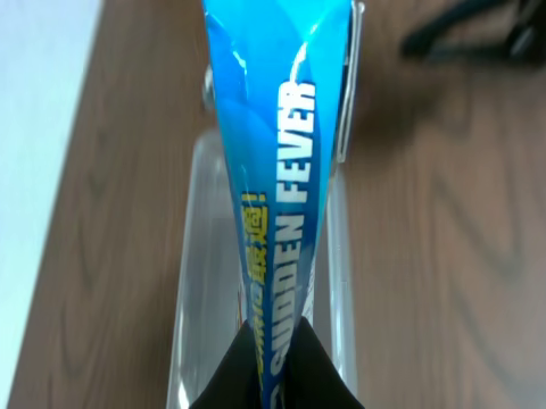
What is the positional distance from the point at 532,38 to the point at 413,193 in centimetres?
17.3

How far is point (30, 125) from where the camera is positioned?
536 mm

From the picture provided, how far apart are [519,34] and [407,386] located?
262 mm

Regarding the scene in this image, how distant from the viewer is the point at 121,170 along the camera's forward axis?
1.729ft

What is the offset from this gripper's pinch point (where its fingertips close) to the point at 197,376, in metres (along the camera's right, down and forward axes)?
(-0.059, 0.106, 0.203)

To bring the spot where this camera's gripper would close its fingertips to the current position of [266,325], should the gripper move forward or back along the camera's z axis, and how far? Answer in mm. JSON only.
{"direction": "back", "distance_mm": 30}

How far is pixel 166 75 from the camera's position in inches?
22.31

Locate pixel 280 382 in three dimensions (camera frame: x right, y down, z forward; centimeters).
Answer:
(0.1, 3.1, 6.3)

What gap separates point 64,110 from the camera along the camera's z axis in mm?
600

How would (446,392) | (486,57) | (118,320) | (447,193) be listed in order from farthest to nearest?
(118,320), (447,193), (446,392), (486,57)

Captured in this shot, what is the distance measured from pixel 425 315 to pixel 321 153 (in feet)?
0.98

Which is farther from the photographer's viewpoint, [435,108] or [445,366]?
[435,108]

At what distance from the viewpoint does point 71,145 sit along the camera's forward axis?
0.60m

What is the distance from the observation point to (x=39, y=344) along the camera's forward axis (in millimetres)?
468

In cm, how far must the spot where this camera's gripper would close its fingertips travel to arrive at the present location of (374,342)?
25.9

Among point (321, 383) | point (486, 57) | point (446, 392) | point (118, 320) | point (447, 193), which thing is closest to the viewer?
point (321, 383)

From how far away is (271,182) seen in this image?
0.192 feet

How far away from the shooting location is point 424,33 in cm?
21.2

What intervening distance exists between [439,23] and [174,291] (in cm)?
35.8

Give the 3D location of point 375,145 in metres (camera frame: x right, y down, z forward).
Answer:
(0.107, -0.061, 0.385)

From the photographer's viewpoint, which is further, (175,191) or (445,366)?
(175,191)

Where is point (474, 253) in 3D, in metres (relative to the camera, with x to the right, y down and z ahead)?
(0.171, 0.042, 0.314)

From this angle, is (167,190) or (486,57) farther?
(167,190)

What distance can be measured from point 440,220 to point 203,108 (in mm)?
338

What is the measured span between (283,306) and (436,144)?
343 millimetres

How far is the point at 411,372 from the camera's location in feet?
0.99

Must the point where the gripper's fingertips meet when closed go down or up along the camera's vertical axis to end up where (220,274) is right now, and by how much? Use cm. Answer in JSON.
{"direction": "down", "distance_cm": 3.3}
